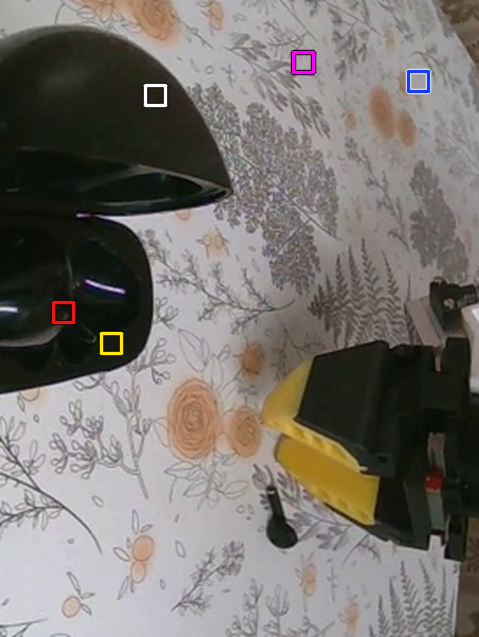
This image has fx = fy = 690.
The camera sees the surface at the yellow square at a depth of 9.2 cm.
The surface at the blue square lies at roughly 58.0 cm from the camera.
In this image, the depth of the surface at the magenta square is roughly 44.0 cm.
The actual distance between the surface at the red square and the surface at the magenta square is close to 41.0 cm.
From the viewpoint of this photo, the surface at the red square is 6.9 cm away.
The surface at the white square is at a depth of 7.2 cm.
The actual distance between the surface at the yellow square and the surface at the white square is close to 3.5 cm.
